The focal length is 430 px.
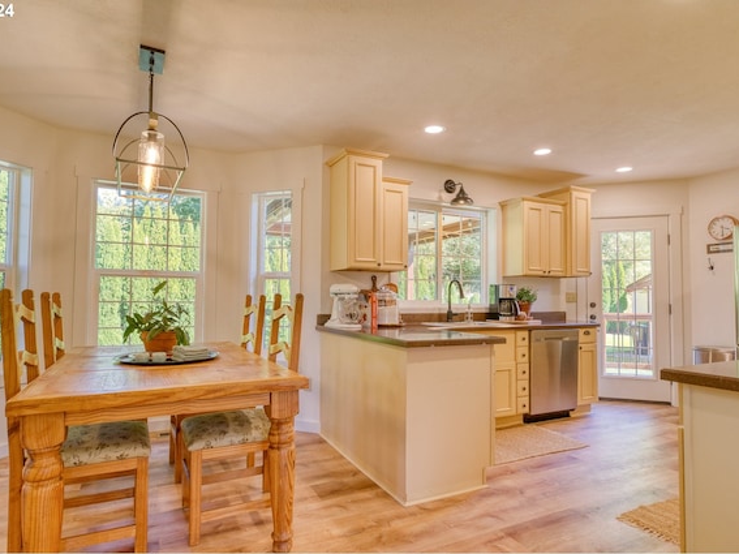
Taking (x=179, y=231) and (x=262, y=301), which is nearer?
(x=262, y=301)

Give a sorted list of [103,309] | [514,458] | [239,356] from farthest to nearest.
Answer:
[103,309], [514,458], [239,356]

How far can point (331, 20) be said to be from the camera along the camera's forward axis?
6.92 feet

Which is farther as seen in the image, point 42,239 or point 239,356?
point 42,239

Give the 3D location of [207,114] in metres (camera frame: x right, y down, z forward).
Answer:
(-1.20, -1.21, 3.22)

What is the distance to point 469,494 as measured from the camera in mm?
2488

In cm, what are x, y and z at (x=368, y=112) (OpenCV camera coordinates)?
(-1, -121, 318)

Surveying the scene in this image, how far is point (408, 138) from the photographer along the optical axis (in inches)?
146

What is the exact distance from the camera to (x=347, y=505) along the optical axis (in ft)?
7.74

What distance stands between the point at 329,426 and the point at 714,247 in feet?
14.3

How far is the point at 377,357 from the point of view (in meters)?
2.71

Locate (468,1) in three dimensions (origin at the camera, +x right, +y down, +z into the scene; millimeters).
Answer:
(452, -1253, 1961)

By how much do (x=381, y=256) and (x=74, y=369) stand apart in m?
2.33

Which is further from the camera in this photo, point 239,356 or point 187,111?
point 187,111

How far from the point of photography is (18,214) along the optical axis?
3313 millimetres

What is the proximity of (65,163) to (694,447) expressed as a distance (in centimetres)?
435

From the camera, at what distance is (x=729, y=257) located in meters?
4.39

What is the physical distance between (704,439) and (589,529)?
3.63 ft

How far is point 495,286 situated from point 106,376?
3744 mm

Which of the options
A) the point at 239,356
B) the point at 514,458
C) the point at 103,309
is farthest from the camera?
the point at 103,309

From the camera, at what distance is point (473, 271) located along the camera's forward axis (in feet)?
15.5

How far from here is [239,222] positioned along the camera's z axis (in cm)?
404

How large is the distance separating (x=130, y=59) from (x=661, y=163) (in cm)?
462
